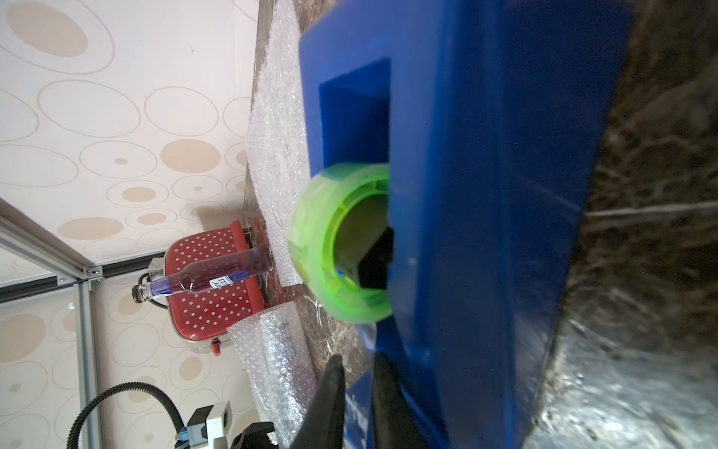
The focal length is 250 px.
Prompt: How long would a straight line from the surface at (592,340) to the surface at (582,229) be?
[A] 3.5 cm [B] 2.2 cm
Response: A

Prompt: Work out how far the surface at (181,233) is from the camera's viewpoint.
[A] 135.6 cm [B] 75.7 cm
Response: B

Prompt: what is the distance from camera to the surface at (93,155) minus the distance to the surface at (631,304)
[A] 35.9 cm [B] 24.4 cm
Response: A

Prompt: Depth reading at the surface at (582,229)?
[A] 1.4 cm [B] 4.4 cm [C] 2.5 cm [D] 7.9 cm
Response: D

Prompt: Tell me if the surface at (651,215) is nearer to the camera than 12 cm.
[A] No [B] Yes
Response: B

